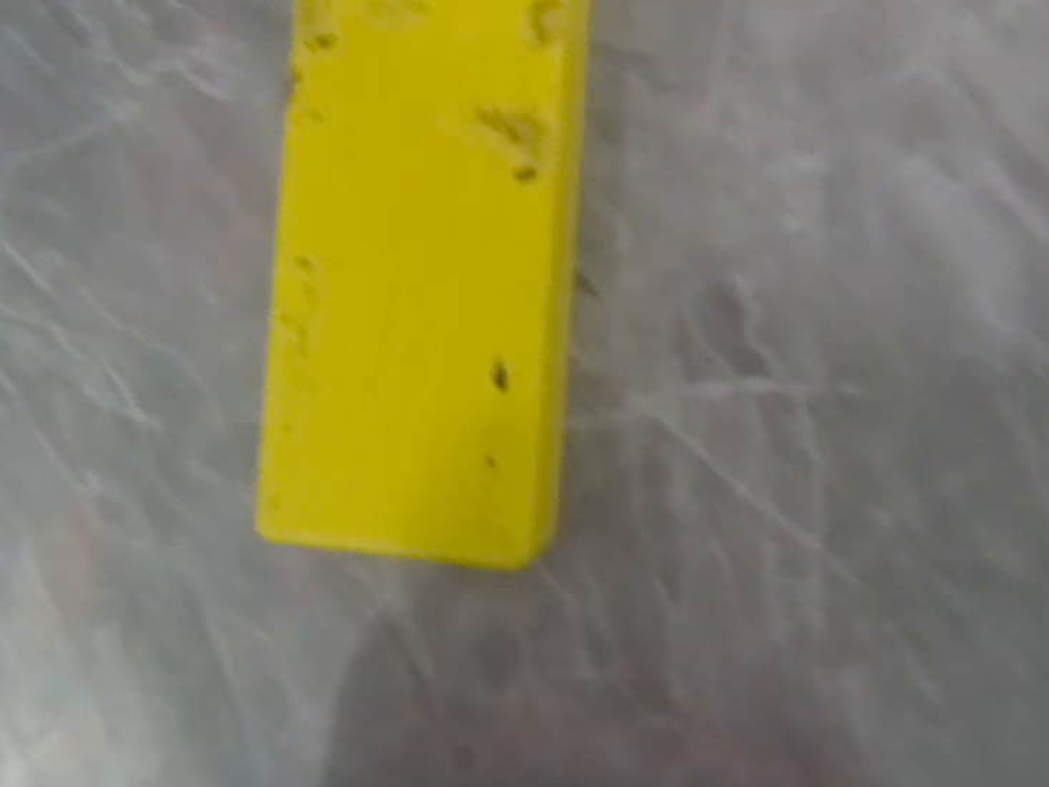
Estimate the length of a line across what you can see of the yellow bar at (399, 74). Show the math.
True size: about 2.8 cm
Edge pixels: (292, 67), (582, 88)
Size in pixels = sqrt((582 - 292)^2 + (88 - 67)^2) = 291 px
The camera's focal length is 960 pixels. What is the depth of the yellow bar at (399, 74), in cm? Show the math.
Distance from the camera = focal length * true size / size in pixels = 960 * 2.8 / 291 = 9.2 cm
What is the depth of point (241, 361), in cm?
10.9
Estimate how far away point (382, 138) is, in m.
0.093
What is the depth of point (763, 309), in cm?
9.9
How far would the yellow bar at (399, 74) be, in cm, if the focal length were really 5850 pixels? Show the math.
Distance from the camera = focal length * true size / size in pixels = 5850 * 2.8 / 291 = 56.3 cm
